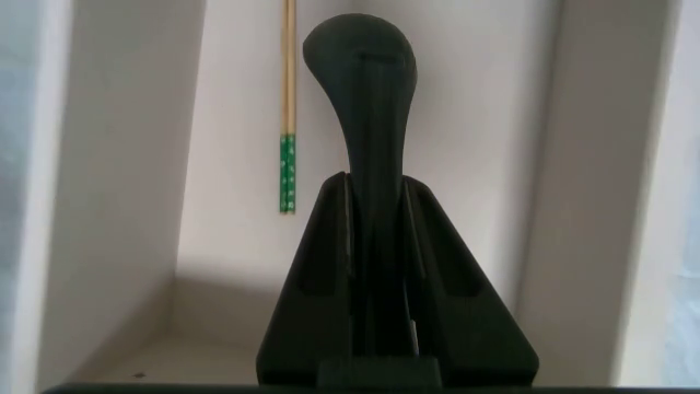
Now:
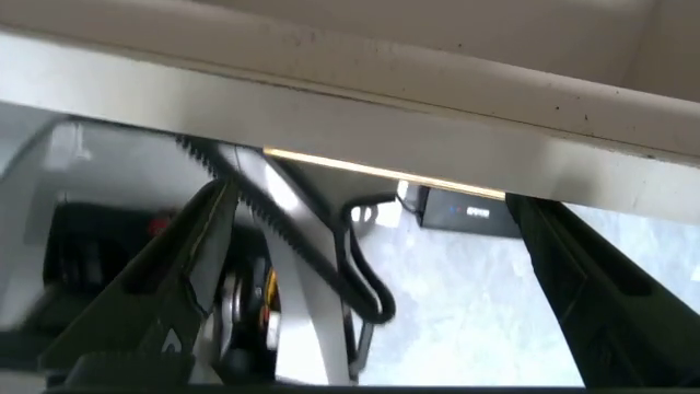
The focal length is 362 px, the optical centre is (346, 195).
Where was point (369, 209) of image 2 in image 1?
out of view
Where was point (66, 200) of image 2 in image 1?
out of view
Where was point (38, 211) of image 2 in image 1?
out of view
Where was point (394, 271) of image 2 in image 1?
out of view
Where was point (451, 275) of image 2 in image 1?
out of view
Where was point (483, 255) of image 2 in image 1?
out of view
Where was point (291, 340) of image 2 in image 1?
out of view
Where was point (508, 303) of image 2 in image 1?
out of view
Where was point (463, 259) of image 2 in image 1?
out of view
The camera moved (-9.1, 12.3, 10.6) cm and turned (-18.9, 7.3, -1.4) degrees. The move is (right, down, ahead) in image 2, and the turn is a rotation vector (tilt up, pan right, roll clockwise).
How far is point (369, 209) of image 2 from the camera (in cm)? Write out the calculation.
Match in image 1: out of view, so can't triangulate
Depth by eye ≈ 70.7 cm
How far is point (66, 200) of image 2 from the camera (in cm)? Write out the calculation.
Match in image 1: out of view, so can't triangulate
Depth by eye ≈ 47.1 cm
